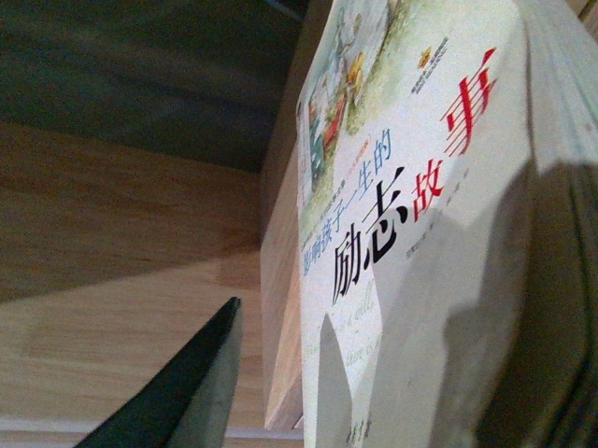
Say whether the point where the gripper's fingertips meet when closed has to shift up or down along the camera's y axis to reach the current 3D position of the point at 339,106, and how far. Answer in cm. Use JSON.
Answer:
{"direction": "up", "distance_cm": 8.0}

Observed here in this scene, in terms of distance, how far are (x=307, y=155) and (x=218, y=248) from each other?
182 millimetres

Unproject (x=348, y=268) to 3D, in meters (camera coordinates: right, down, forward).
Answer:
(0.017, 0.014, 0.128)

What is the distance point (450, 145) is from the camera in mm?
87

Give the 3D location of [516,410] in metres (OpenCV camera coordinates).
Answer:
(0.038, 0.032, 0.064)

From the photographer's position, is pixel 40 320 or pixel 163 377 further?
pixel 40 320

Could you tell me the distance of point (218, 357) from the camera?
0.076 meters

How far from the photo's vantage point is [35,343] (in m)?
0.238

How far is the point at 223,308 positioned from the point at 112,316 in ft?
0.715

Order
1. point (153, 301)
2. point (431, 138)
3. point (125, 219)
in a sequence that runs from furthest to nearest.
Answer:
point (125, 219) → point (153, 301) → point (431, 138)

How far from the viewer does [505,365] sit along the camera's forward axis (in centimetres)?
7.1

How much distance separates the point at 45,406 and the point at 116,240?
0.477ft

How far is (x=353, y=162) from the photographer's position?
143 millimetres

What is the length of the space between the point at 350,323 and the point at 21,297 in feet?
0.831

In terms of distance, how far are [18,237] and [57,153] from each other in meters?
0.135

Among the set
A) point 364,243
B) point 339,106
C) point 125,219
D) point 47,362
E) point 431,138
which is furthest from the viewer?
point 125,219

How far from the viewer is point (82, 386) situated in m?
0.230

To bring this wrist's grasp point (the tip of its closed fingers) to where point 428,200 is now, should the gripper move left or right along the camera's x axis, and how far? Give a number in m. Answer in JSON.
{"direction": "right", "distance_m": 0.024}

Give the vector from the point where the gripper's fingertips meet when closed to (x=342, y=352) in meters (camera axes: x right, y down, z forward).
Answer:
(0.006, 0.017, 0.018)

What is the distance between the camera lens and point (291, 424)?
0.272 m

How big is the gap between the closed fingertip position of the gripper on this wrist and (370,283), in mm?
18

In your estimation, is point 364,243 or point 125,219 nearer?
point 364,243

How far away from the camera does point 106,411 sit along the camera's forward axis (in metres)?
0.225

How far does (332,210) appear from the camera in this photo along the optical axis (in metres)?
0.158

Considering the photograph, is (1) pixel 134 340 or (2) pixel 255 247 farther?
(2) pixel 255 247

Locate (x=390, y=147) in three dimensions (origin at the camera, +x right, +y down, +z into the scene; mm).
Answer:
(29, -26, 117)
